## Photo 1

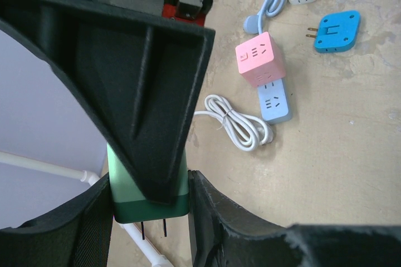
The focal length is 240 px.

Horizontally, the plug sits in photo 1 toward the right.
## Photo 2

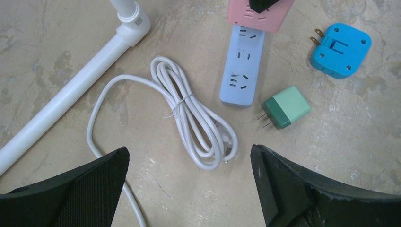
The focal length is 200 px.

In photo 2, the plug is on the right.
